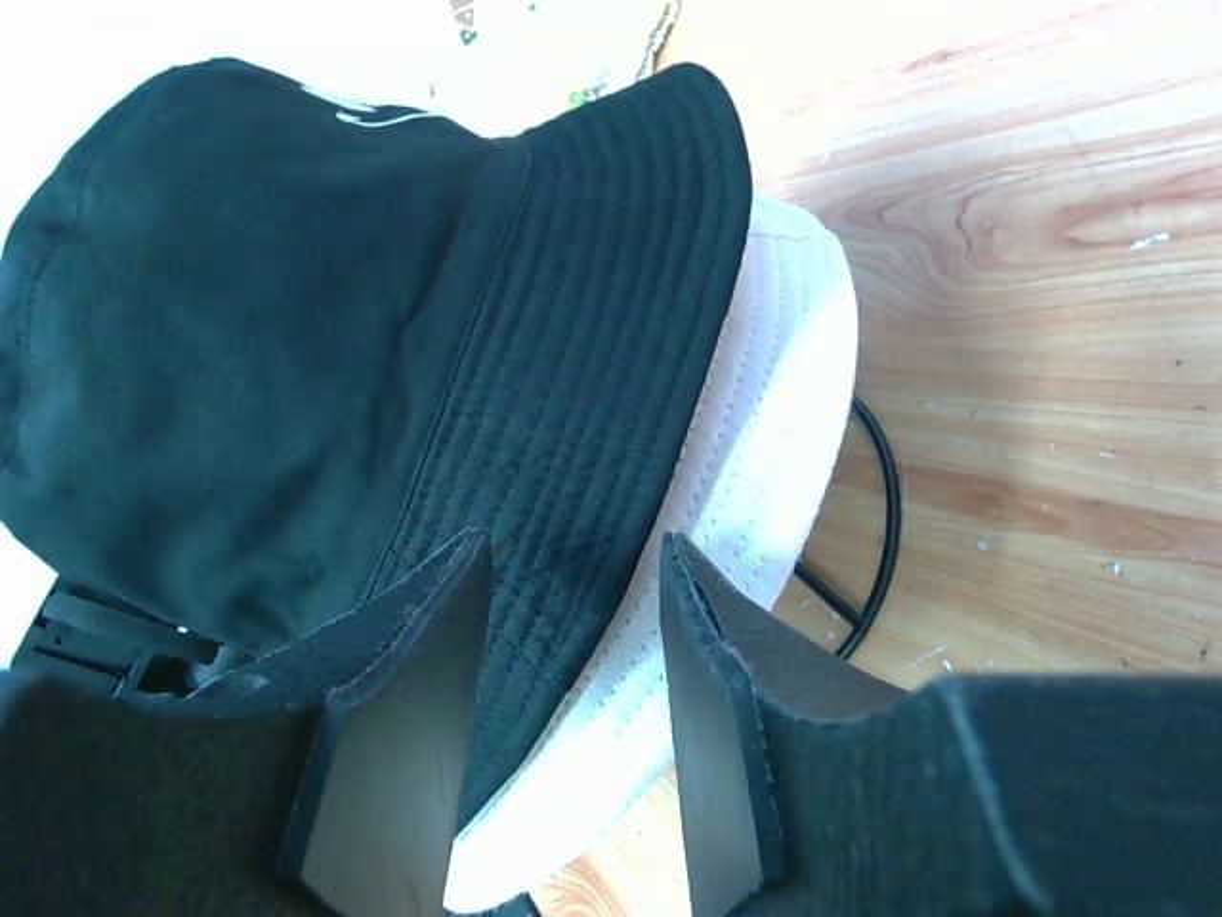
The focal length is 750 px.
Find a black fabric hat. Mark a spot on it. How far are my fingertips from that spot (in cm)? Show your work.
Where the fingertips would meet: at (573, 551), depth ≈ 14.9 cm
Black fabric hat: at (319, 335), depth ≈ 16.6 cm
Ahead = object depth − fingertip depth = 16.6 − 14.9 = 1.7 cm
Right of the fingertips ≈ -5.8 cm
Down from the fingertips ≈ -4.6 cm
Straight-line distance = √(ahead² + right² + down²) = √(1.7² + (-5.8)² + (-4.6)²) = 7.6 cm
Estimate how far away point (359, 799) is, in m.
0.071
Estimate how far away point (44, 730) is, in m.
0.036
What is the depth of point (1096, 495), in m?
0.213
